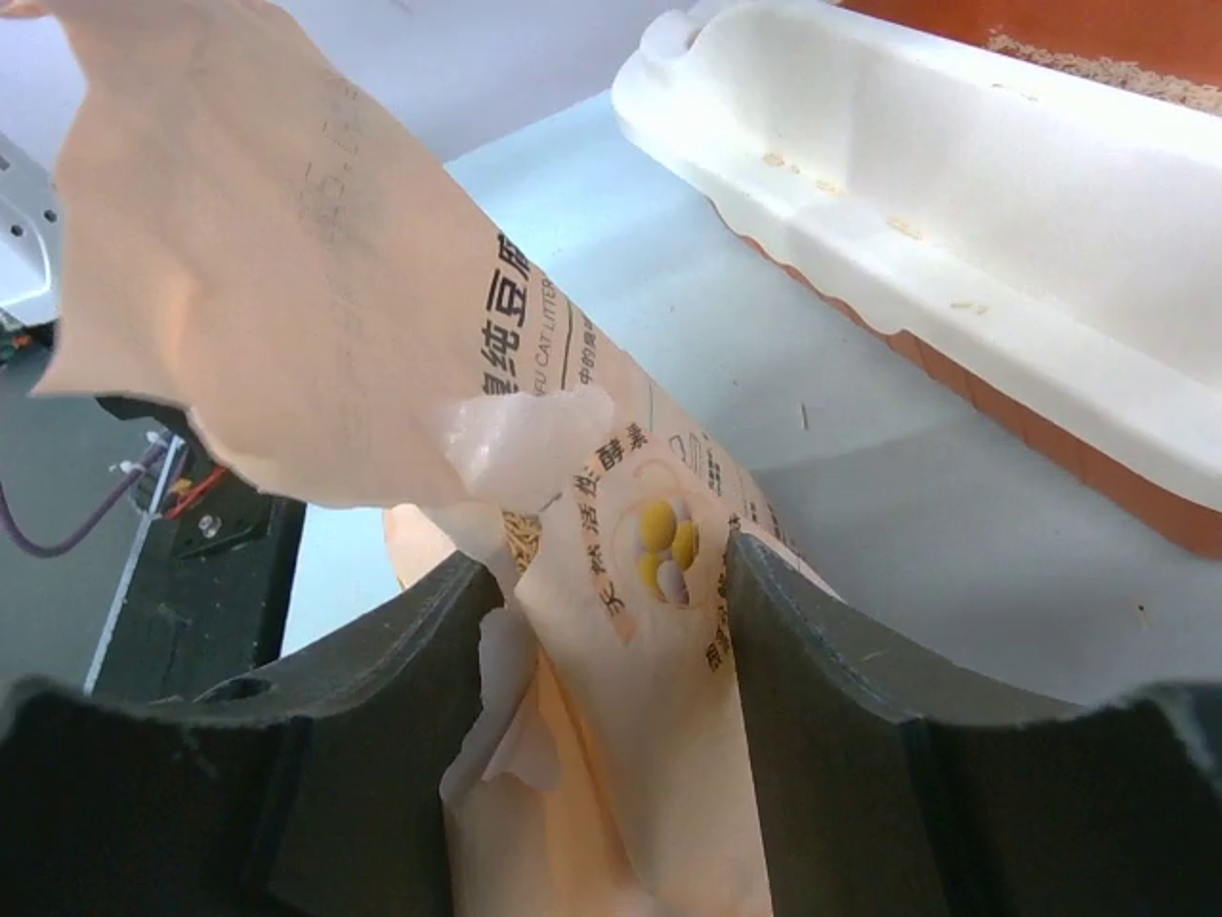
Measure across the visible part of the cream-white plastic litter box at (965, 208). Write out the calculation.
Physical size ≈ 8.5 cm
Edges: (897, 332), (1043, 70)
Size in pixels = √((1043 - 897)² + (332 - 70)²) = 300 px
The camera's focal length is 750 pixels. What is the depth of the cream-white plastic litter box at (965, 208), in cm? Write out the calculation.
Distance from the camera = focal length × physical size / size in pixels = 750 × 8.5 / 300 = 21.2 cm
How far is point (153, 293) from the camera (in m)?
0.097
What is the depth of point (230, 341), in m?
0.101
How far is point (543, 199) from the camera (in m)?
0.570
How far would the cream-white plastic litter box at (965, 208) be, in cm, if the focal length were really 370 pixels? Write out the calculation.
Distance from the camera = focal length × physical size / size in pixels = 370 × 8.5 / 300 = 10.5 cm
